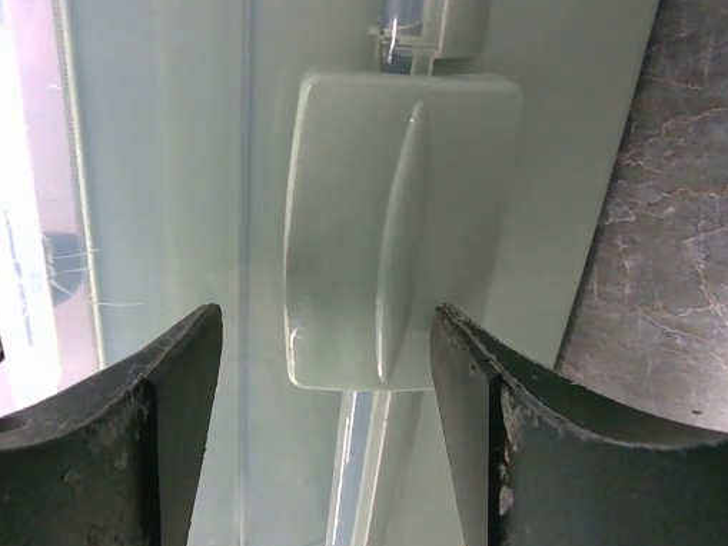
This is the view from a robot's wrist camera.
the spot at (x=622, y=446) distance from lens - 6 cm
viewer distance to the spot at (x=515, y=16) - 16 cm
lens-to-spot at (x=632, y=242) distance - 22 cm
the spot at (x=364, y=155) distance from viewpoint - 14 cm
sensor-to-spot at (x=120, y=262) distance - 16 cm
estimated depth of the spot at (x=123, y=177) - 14 cm
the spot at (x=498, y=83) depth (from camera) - 15 cm
